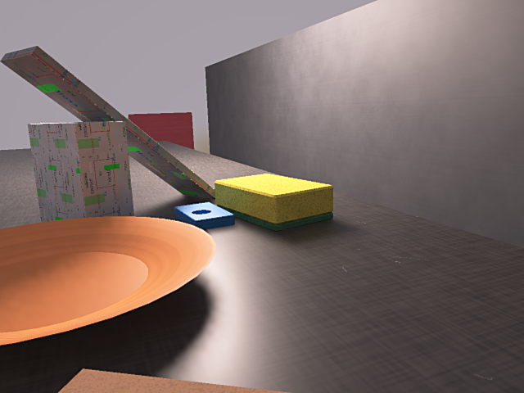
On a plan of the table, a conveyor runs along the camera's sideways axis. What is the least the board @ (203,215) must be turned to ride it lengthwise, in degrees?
62
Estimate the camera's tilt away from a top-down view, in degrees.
78
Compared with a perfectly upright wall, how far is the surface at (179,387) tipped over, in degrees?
90
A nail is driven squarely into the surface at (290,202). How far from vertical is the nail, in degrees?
90
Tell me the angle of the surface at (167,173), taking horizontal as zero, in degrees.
38
